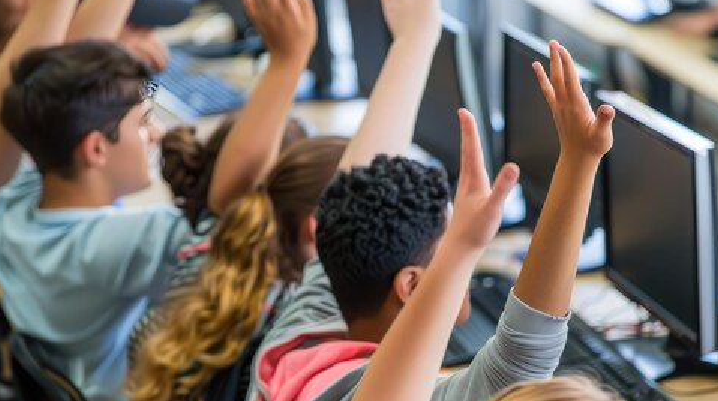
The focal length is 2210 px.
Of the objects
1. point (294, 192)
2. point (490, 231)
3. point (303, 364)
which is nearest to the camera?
point (490, 231)

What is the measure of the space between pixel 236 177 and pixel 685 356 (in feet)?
2.82

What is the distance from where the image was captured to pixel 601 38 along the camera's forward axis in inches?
247

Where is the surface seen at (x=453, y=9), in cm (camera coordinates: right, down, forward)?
(35, -70, 808)

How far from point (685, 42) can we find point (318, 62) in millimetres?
1029

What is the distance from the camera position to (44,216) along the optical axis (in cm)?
416

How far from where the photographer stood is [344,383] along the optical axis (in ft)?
9.70

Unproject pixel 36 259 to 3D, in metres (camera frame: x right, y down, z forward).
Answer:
(-0.61, 0.11, 4.16)

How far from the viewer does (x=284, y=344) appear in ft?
10.7

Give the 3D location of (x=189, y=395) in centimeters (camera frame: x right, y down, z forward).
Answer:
(-28, 32, 365)

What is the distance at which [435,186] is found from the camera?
3159mm

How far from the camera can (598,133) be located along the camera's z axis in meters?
2.46

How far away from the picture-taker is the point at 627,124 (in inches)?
151

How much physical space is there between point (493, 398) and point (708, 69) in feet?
11.7

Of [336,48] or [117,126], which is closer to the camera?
[117,126]

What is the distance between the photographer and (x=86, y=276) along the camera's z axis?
4108 millimetres

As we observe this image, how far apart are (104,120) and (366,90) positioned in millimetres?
1748

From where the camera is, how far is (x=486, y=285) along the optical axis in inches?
177

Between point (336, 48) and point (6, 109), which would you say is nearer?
point (6, 109)

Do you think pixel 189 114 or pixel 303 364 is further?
pixel 189 114

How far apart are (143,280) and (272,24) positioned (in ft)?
1.98

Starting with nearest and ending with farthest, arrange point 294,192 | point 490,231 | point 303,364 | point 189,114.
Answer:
point 490,231, point 303,364, point 294,192, point 189,114

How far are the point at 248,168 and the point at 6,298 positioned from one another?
0.68 meters
